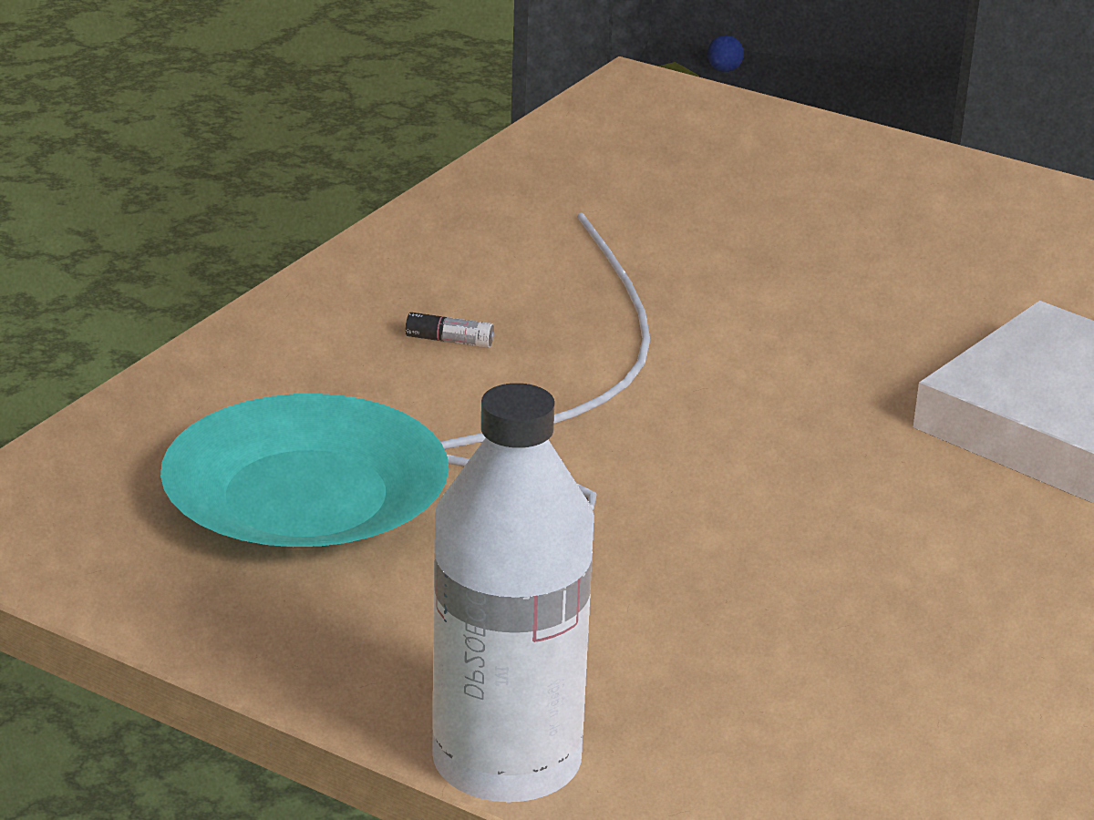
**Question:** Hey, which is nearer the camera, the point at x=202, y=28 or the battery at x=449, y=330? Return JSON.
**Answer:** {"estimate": "battery at x=449, y=330"}

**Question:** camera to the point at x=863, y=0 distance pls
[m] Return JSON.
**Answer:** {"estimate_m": 2.68}

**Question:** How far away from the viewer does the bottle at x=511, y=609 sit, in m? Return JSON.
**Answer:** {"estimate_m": 0.99}

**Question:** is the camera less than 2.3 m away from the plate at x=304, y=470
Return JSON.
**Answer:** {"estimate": true}

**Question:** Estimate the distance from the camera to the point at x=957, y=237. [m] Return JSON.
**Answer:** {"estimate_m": 1.53}

